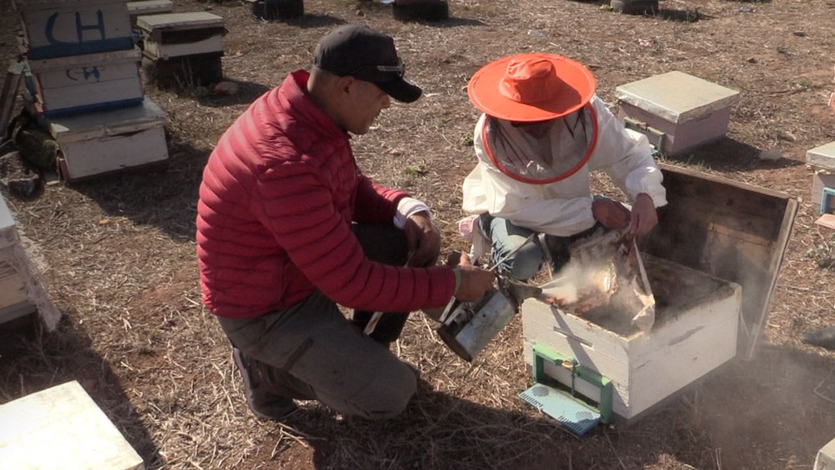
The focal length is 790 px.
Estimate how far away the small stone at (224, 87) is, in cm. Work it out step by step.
Opposite edges: (213, 87), (239, 88)
Real size ~ 21.7 cm
Size in pixels = sqrt((239 - 213)**2 + (88 - 87)**2) = 26 px
Depth = focal length * real size / size in pixels = 790 * 21.7 / 26 = 659.3 cm
